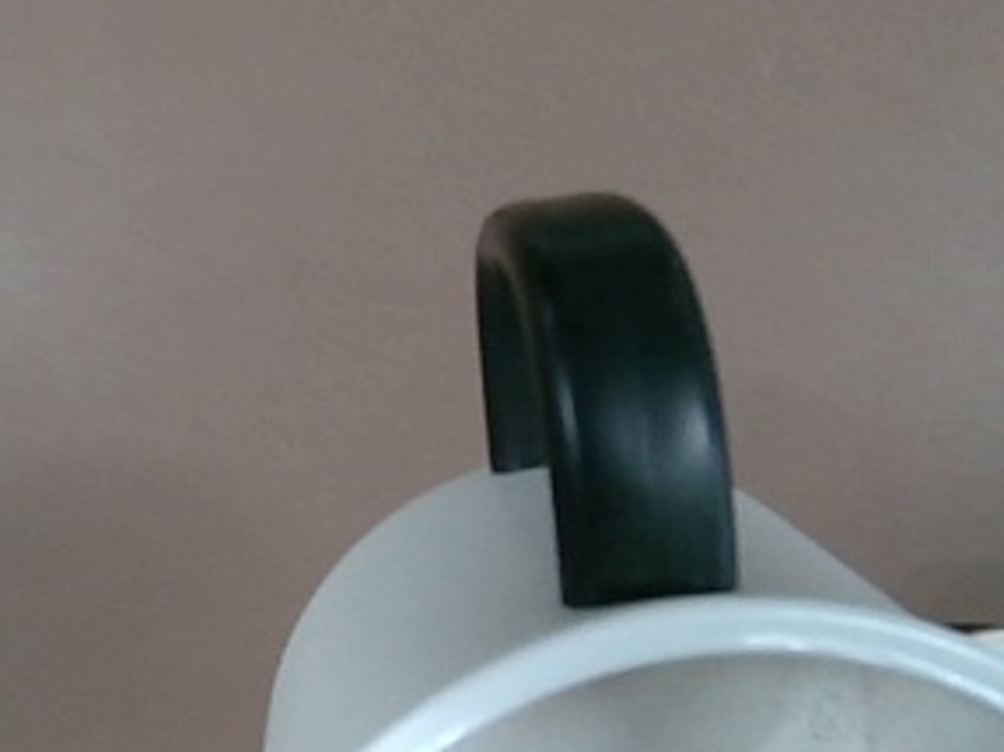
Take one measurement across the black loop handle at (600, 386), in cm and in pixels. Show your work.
Actual span ≈ 4.0 cm
Edge pixels: (577, 198), (628, 604)
Span in the image = √((628 − 577)² + (604 − 198)²) = 409 px
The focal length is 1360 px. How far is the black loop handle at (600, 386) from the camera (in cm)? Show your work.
Distance from the camera = focal length × actual span / span in the image = 1360 × 4.0 / 409 = 13.3 cm
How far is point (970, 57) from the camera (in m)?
0.42
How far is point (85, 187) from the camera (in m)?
0.45
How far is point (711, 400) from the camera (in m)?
0.12
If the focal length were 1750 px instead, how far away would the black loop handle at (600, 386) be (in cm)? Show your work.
Distance from the camera = focal length × actual span / span in the image = 1750 × 4.0 / 409 = 17.1 cm
